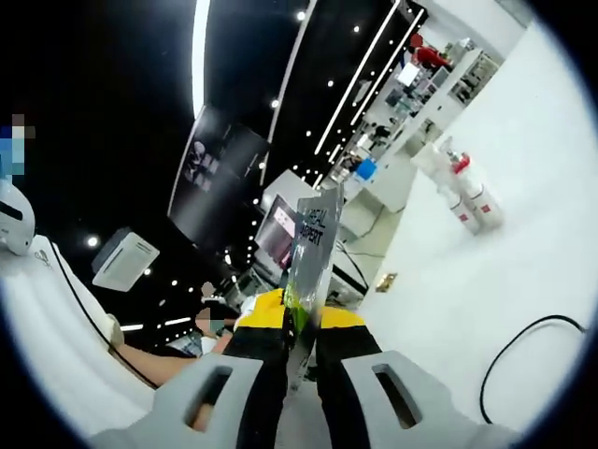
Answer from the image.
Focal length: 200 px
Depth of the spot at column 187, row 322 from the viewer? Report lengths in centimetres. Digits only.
468.4
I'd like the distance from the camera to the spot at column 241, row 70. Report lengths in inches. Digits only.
73.3
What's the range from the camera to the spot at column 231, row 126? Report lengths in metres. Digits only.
0.613
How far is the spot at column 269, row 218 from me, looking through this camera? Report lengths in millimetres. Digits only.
788
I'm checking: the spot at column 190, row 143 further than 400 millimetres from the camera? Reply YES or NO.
YES
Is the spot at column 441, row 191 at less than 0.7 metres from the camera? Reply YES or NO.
YES
